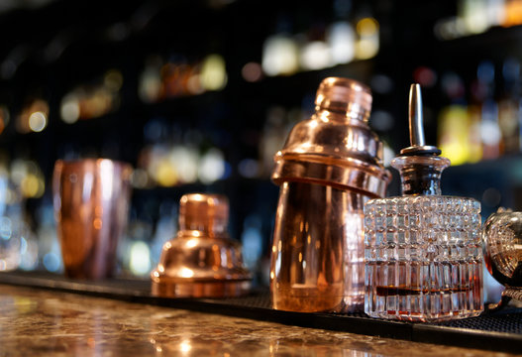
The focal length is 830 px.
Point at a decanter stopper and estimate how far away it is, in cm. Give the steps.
Pixel: (419, 155)
Edges: (413, 84), (422, 193)
Size in pixels = √((422 − 413)² + (193 − 84)²) = 109 px
Real size ≈ 8.1 cm
Distance = focal length × real size / size in pixels = 830 × 8.1 / 109 = 61.7 cm
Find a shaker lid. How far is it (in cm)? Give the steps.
Pixel: (336, 143)
Edges: (325, 183), (352, 79)
Size in pixels = √((352 − 325)² + (183 − 79)²) = 107 px
Real size ≈ 8.5 cm
Distance = focal length × real size / size in pixels = 830 × 8.5 / 107 = 65.9 cm
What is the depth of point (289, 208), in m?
0.661
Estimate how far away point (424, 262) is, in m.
0.594
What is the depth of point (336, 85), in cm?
68.3
